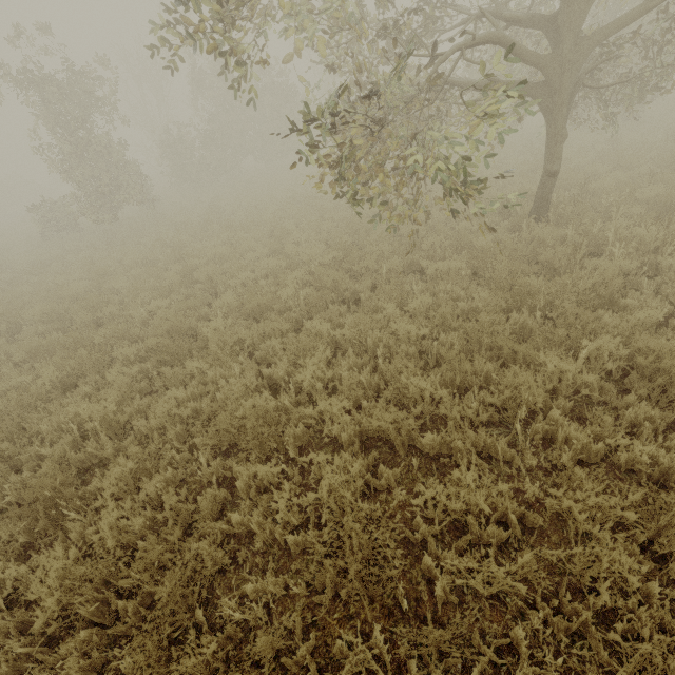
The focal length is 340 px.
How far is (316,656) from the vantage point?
9.07 ft

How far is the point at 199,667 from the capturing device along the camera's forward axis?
2607 millimetres

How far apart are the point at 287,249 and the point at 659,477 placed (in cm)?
828

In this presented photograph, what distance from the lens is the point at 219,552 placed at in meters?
3.22

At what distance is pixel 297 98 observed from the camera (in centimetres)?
2508

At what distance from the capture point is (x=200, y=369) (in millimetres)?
6137

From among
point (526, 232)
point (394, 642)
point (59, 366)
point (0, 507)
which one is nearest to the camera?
point (394, 642)

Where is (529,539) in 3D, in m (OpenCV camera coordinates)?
(1.80, 1.89, 3.16)

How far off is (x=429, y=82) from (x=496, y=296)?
136 inches

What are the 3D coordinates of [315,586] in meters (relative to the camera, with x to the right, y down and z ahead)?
(-0.20, 2.34, 3.16)

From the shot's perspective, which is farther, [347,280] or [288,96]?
[288,96]

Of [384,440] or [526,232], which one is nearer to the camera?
[384,440]

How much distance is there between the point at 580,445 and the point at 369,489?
7.46 feet

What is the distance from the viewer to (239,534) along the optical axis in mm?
3697

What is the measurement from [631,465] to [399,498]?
7.87ft

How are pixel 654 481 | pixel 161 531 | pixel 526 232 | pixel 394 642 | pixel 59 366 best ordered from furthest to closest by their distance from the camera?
1. pixel 526 232
2. pixel 59 366
3. pixel 161 531
4. pixel 654 481
5. pixel 394 642

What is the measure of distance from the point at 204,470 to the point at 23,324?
8.67 meters

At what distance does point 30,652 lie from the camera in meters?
2.98

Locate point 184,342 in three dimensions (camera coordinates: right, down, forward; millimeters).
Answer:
(-3002, 93, 6602)

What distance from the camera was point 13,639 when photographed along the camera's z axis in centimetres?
317

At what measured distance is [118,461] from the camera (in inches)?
172

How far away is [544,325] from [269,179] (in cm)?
1801

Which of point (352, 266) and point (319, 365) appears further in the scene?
point (352, 266)
